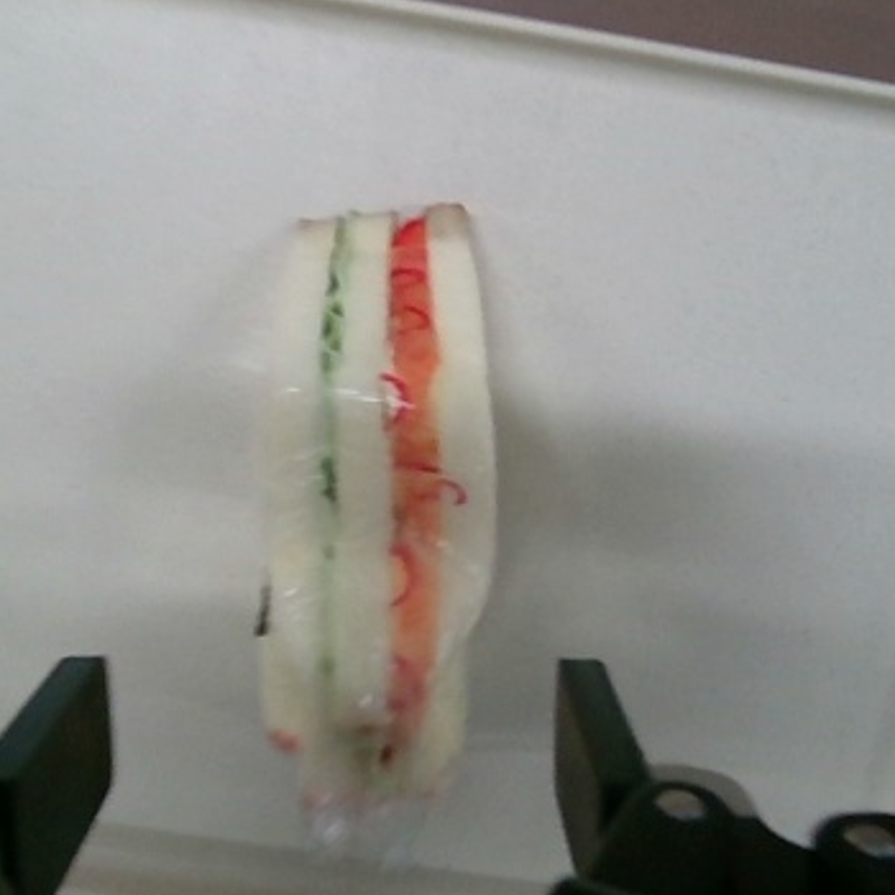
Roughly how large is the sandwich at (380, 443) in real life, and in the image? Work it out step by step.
True span ≈ 15.6 cm
Edge pixels: (370, 841), (386, 214)
Apparent span = sqrt((386 - 370)^2 + (841 - 214)^2) = 627 px
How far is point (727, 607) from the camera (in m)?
0.289
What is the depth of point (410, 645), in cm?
22.4
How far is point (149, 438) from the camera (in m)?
0.278
